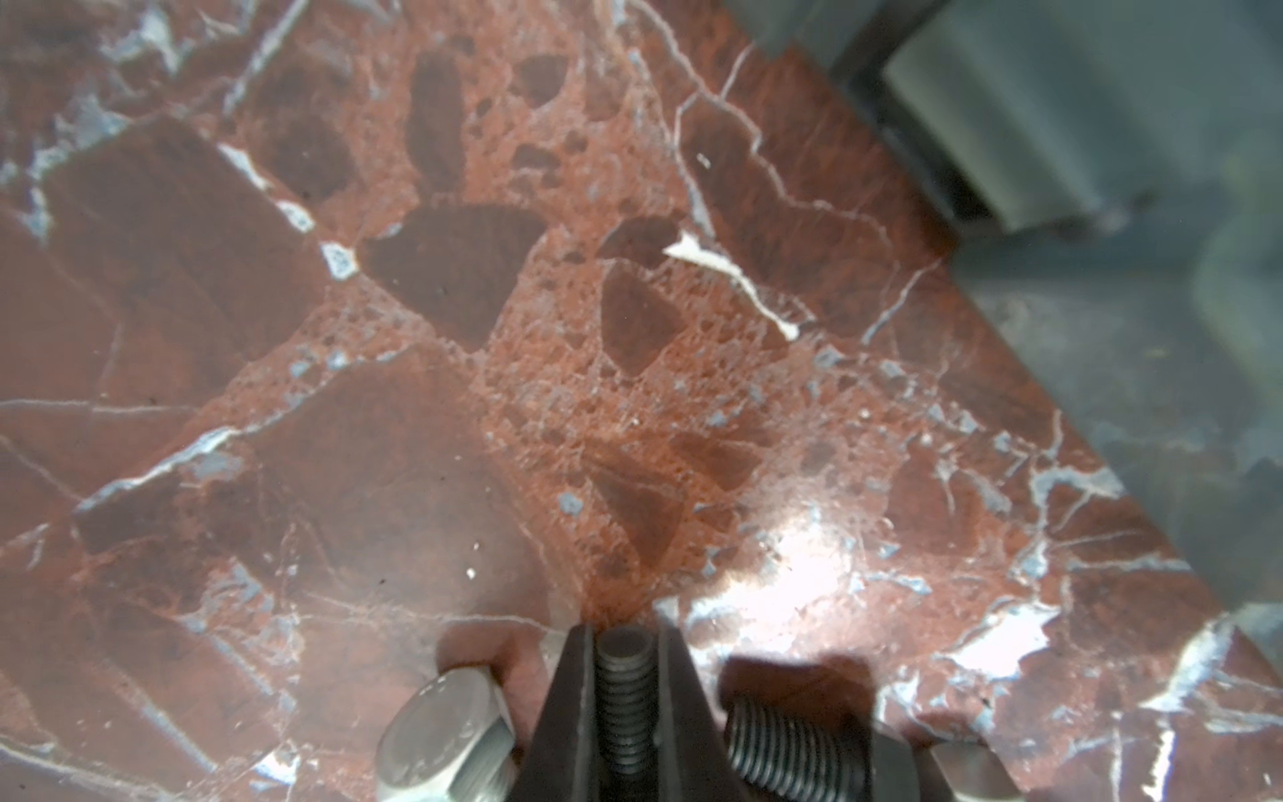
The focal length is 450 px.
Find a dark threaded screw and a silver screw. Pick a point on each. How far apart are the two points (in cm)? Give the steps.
Dark threaded screw: pixel (790, 758), depth ≈ 8.9 cm
Silver screw: pixel (443, 758), depth ≈ 8.2 cm
Offset in the image plane ≈ 6.6 cm
Depth offset = 8.9 - 8.2 = 0.7 cm
Distance = √(offset in the image plane² + depth offset²) = √(6.6² + 0.7²) = 6.6 cm
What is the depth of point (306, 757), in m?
0.112
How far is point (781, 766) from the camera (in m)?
0.089
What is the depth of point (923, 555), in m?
0.090
